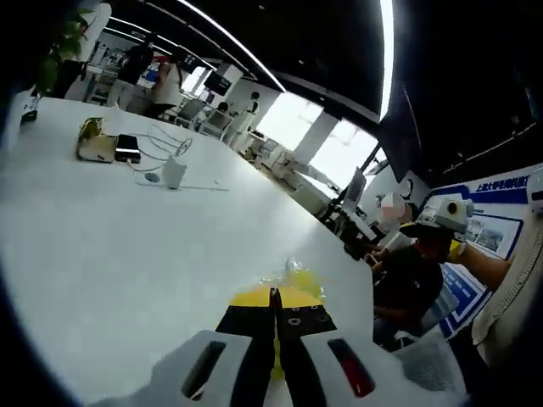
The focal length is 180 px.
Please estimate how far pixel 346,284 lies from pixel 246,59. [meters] ~6.46 m
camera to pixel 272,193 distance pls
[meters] About 0.81 m.
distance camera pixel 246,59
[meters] Pixel 246,59 sits about 4.44 m away.
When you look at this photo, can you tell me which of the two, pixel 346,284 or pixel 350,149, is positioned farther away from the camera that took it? The more distant is pixel 350,149.
